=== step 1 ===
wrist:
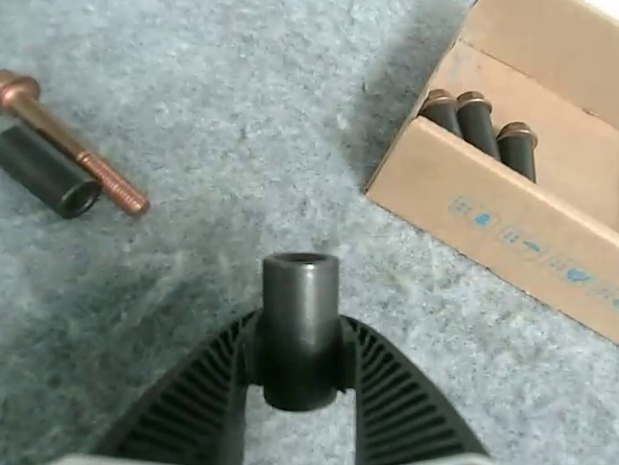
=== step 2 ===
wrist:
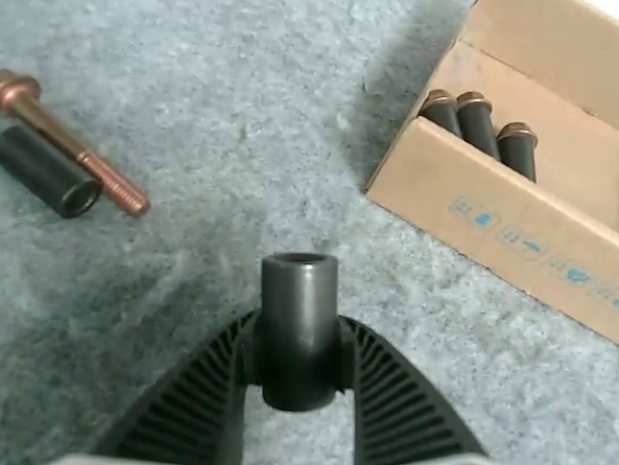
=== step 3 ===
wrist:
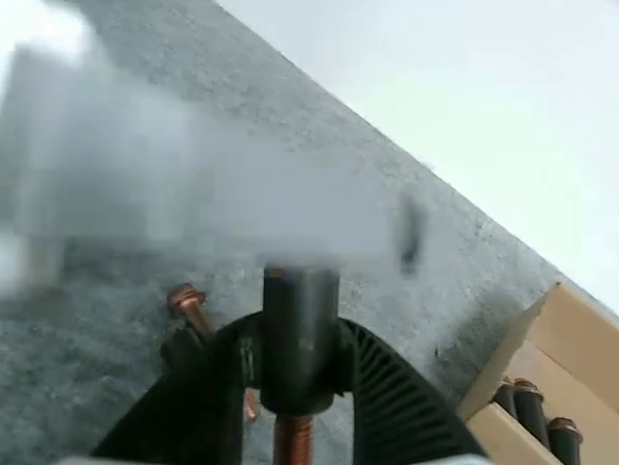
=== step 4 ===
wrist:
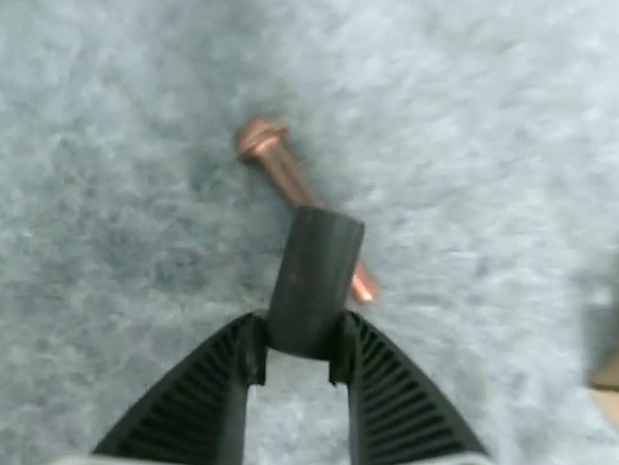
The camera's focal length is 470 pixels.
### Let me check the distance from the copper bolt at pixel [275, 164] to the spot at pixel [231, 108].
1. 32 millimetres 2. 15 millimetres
1

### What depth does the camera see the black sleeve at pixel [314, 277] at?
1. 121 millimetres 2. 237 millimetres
1

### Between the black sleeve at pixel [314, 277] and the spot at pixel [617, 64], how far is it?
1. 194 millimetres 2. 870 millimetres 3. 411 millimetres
1

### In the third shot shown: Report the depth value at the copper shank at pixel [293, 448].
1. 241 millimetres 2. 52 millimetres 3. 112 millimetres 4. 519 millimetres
3

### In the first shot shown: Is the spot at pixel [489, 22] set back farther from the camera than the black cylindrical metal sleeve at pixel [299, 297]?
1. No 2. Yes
2

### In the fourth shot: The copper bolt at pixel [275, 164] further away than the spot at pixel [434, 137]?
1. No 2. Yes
1

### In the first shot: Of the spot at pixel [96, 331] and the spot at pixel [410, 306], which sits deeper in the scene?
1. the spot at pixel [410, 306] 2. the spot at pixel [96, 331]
1

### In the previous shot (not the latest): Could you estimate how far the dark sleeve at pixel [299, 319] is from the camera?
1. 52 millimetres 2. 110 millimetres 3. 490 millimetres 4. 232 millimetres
2

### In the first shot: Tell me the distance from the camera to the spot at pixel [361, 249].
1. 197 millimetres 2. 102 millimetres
1

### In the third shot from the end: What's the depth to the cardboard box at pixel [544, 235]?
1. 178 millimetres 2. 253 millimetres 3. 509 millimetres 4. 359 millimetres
1

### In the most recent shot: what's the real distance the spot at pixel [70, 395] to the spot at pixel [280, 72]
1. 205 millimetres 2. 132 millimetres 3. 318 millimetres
2

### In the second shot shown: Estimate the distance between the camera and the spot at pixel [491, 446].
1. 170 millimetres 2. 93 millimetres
1

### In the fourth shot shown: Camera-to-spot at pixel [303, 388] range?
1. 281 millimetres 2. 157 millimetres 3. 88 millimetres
2

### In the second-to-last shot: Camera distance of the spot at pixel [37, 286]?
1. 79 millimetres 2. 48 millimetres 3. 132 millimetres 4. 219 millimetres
4

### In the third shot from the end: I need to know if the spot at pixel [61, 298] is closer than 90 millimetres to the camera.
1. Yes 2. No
2

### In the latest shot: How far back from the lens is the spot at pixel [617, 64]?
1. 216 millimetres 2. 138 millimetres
1

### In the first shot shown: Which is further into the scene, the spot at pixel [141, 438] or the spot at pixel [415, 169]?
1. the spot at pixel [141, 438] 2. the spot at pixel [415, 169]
2

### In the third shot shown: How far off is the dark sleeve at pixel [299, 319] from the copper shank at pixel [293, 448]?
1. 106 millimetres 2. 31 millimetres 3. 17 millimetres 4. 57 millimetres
2

